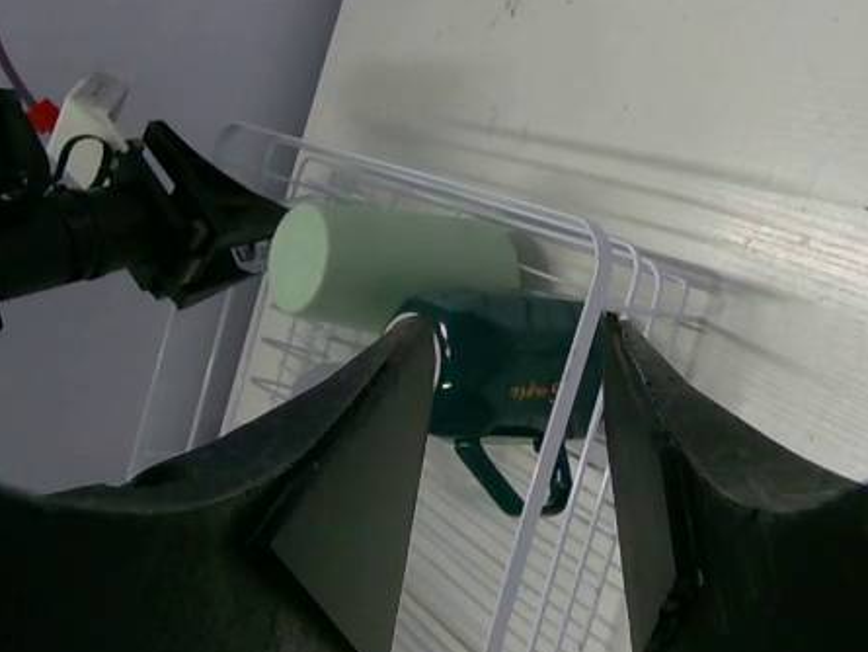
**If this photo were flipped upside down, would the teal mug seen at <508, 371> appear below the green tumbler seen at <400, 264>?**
no

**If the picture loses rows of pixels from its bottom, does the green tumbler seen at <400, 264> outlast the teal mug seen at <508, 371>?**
yes

